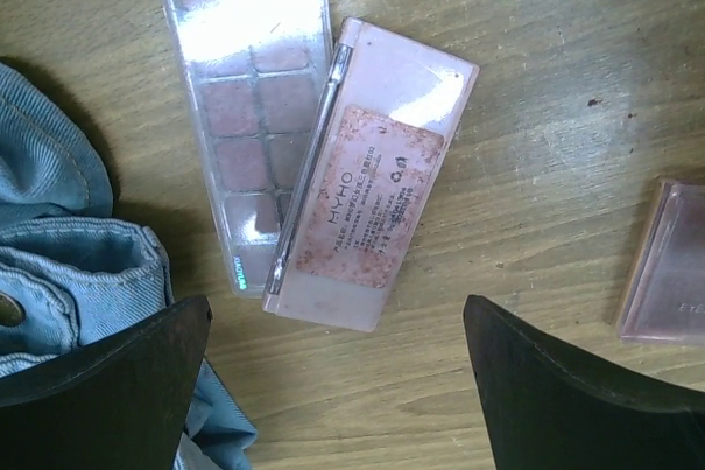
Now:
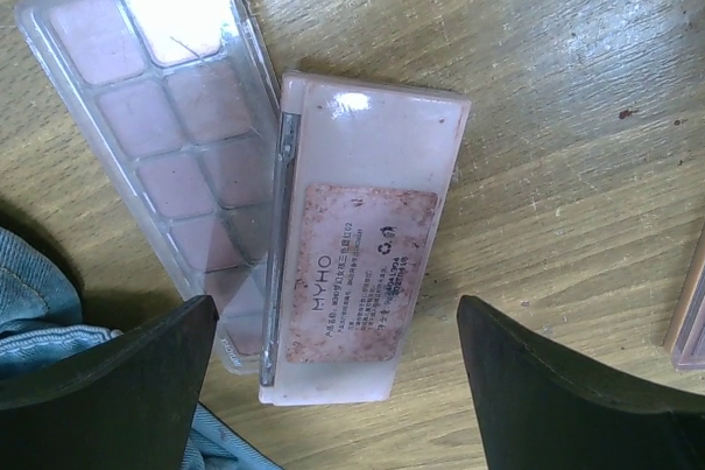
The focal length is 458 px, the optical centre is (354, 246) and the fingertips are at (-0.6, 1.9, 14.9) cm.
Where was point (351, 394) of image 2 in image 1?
[342, 317]
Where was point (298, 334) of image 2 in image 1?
[312, 243]
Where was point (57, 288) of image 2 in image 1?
[100, 187]
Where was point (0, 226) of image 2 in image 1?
[70, 120]
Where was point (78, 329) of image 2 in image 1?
[113, 222]
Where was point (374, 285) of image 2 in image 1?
[382, 209]
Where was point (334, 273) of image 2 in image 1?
[352, 190]
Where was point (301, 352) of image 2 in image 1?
[309, 262]
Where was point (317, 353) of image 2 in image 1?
[323, 267]
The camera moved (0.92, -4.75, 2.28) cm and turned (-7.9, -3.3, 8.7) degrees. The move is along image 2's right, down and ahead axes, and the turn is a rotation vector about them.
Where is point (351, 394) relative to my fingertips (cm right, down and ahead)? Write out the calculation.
Same point in image 1: (342, 317)
Lens distortion: small
Corrected for the turn = (342, 317) rotated by (7.9, 3.3, -8.7) degrees = (374, 253)
Disparity in y = 253 - 394 = -141 px
Pixels from centre = 253 - 246 = 7 px
Depth = (focal length * move down - pixels from centre * move ahead) / disparity = (458 * (-4.75) - 7 * 2.28) / (-141) = (-2175.5 - 15.96) / (-141) = -2191.46 / (-141) = 15.5 cm
Right of the camera = (x - centre x) * depth / focal length = (351 - 354) * 15.5 / 458 = -0.1 cm
Down from the camera = (y - centre y) * depth / focal length = (394 - 246) * 15.5 / 458 = 5.0 cm
Offset = (right, down, depth) - fingertips = (-0.1, 5.0, 15.5) - (-0.6, 1.9, 14.9) = (0.5, 3.1, 0.6) cm
Between the fingers? no
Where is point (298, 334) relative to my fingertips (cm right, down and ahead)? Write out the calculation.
Same point in image 1: (312, 243)
Lens distortion: small
Corrected for the turn = (312, 243) rotated by (7.9, 3.3, -8.7) degrees = (333, 184)
Disparity in y = 184 - 334 = -150 px
Pixels from centre = 184 - 246 = -62 px
Depth = (focal length * move down - pixels from centre * move ahead) / disparity = (458 * (-4.75) - (-62) * 2.28) / (-150) = (-2175.5 - (-141.36)) / (-150) = -2034.14 / (-150) = 13.6 cm
Right of the camera = (x - centre x) * depth / focal length = (298 - 354) * 13.6 / 458 = -1.7 cm
Down from the camera = (y - centre y) * depth / focal length = (334 - 246) * 13.6 / 458 = 2.6 cm
Offset = (right, down, depth) - fingertips = (-1.7, 2.6, 13.6) - (-0.6, 1.9, 14.9) = (-1.1, 0.7, -1.3) cm
Between the fingers? yes
